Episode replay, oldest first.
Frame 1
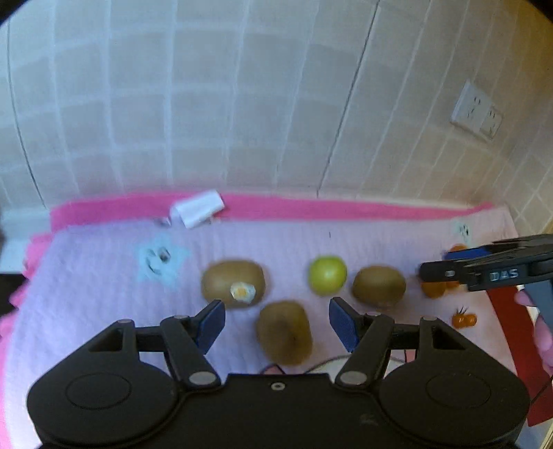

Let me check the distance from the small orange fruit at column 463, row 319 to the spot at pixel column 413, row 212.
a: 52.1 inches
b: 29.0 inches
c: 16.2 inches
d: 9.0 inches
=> d
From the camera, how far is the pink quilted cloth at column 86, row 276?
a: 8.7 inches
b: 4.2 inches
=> a
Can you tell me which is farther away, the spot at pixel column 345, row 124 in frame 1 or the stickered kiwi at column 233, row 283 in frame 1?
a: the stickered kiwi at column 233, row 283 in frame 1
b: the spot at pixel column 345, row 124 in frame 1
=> b
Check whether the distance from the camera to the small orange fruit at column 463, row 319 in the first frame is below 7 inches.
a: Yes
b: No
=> b
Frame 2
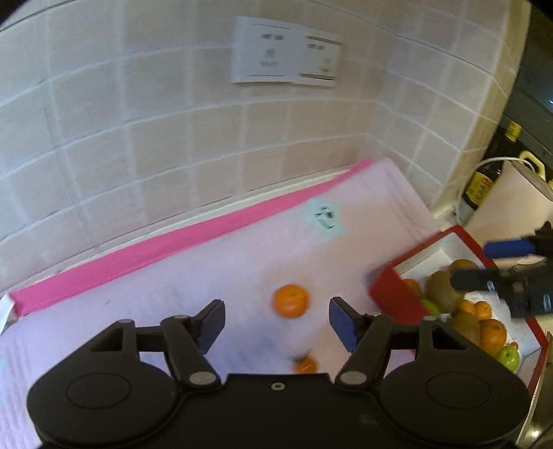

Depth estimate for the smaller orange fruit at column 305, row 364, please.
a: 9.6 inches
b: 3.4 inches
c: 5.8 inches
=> a
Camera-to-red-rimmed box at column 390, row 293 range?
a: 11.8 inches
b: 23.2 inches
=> a
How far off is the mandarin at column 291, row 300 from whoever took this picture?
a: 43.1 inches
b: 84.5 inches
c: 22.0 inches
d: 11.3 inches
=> d
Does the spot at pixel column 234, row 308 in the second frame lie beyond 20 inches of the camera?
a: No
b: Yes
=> a
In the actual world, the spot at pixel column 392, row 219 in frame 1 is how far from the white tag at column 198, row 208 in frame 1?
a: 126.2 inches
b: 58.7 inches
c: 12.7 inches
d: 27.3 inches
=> c
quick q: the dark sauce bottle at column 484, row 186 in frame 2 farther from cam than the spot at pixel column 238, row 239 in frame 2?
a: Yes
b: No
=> a
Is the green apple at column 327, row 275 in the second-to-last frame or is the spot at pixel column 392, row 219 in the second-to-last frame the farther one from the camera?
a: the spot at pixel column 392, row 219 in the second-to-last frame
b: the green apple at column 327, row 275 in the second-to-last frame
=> a
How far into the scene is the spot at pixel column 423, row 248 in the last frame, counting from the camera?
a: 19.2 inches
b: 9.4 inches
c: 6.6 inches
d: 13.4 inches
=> d
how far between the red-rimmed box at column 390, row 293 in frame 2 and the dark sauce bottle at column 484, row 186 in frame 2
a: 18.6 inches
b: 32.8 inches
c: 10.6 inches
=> a
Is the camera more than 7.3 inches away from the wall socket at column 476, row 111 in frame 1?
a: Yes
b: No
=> a
